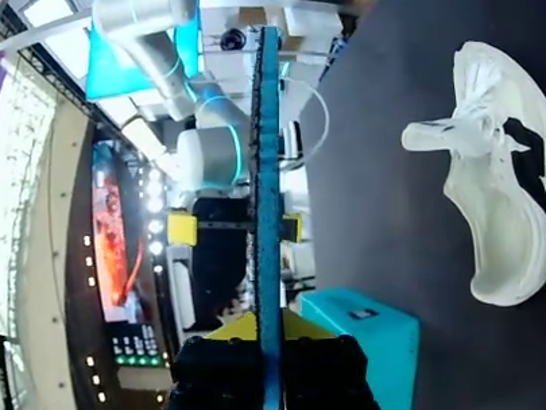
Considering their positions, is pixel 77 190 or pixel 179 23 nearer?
pixel 179 23

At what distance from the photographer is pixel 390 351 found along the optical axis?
0.43 metres

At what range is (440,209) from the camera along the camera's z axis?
1.298 ft

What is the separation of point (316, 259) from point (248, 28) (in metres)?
2.48

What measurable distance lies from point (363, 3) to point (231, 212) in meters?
2.15

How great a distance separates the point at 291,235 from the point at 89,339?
6792mm

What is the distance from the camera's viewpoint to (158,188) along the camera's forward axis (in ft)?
20.33

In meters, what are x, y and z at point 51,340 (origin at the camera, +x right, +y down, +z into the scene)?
(-4.280, 2.653, 3.815)

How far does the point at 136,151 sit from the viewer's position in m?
6.00

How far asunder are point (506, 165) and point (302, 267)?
100.22 inches

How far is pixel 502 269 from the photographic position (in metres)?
0.20

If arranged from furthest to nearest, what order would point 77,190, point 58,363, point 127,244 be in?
point 127,244 > point 77,190 > point 58,363

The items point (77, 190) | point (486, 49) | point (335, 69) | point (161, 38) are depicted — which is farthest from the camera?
point (77, 190)

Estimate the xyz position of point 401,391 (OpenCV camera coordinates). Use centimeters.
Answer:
(24.9, 36.6, 42.9)

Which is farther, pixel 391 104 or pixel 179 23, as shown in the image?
pixel 391 104

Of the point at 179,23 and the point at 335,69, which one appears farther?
the point at 335,69

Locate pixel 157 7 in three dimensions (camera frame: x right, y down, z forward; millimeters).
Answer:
(-188, -319, 352)

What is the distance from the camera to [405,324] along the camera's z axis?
0.45 m

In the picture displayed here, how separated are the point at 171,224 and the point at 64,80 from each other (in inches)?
233.06

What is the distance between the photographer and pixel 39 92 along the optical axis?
12.852 feet

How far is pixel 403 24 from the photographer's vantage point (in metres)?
0.40

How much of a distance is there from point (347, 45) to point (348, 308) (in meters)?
0.64

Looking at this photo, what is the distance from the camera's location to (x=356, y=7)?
1.73 meters
